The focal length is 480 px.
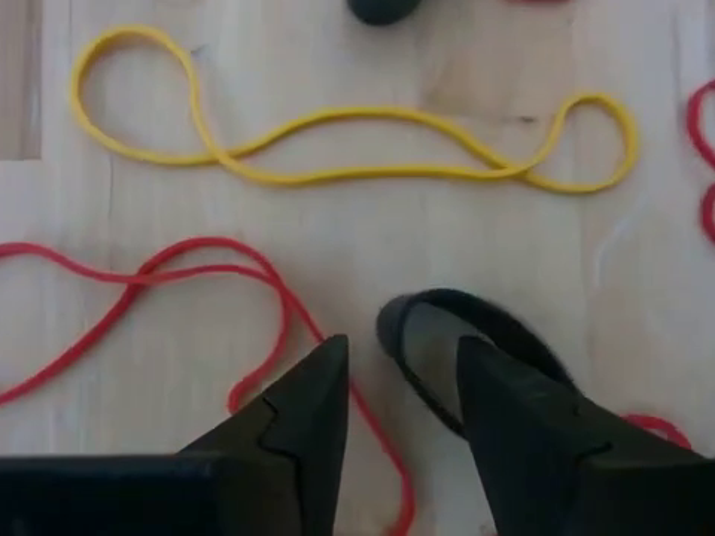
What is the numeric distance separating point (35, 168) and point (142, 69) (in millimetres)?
33

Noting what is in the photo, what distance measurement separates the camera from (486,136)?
0.411 feet

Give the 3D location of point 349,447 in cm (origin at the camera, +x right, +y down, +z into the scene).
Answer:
(-0.2, 4.2, 11.3)

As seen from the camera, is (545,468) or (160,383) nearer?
(545,468)

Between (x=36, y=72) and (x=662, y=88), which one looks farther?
(x=662, y=88)

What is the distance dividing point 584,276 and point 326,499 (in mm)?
89

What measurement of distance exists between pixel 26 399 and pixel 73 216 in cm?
4.1

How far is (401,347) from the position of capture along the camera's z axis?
0.112 metres

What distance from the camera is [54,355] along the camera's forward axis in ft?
0.343

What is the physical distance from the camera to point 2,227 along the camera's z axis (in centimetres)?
10.5

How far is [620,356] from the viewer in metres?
0.126

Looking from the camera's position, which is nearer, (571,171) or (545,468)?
(545,468)

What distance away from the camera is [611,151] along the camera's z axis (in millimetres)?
131

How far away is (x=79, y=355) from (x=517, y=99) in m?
0.123

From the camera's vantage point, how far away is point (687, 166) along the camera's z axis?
134 mm

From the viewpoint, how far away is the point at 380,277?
118 millimetres

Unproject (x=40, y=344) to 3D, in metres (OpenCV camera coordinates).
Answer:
(-0.069, 0.017, 0.104)

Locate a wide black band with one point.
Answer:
[411, 335]
